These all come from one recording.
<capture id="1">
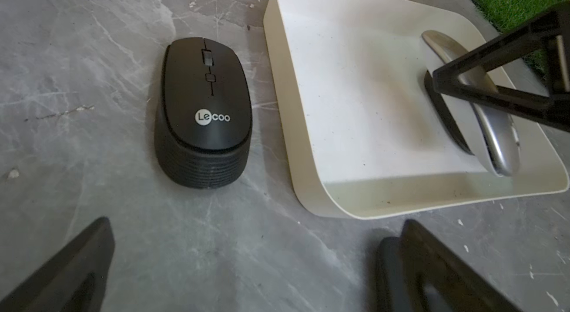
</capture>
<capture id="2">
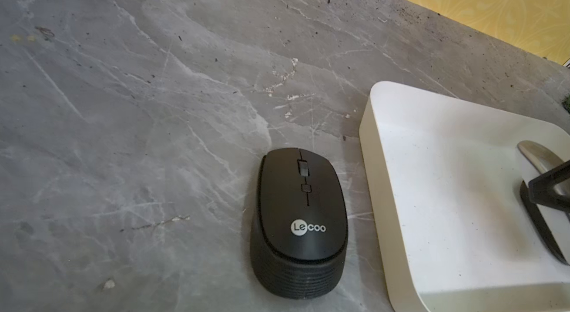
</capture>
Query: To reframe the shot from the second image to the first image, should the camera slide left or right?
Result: right
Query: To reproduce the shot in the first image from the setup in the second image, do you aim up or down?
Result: down
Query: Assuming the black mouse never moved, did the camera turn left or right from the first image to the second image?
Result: left
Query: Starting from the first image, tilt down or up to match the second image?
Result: up
